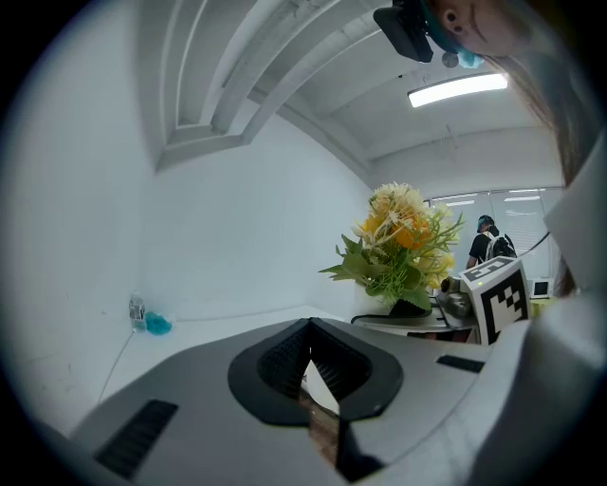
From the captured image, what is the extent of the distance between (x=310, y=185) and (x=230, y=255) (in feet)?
3.192

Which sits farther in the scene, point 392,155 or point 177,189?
point 392,155

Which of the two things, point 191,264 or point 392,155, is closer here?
point 191,264

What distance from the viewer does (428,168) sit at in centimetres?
174.4

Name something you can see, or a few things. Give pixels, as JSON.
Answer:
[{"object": "person", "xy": [488, 249]}, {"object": "bouquet", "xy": [404, 249]}]

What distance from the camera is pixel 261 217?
3.341 ft

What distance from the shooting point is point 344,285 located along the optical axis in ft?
5.381

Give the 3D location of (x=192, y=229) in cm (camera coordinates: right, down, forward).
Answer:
(-69.3, -8.8, 73.5)

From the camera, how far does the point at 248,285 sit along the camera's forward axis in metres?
0.934

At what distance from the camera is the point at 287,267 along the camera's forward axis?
3.779 ft

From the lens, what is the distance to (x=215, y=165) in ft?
2.648

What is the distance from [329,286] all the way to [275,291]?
0.638m

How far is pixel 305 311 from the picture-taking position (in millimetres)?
1111

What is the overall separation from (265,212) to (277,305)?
73.0 centimetres

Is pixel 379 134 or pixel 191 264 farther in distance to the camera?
pixel 379 134

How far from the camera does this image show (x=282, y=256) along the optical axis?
1.123m

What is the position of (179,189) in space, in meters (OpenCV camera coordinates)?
(-0.777, -0.335, 0.681)

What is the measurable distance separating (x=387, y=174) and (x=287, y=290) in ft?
8.025
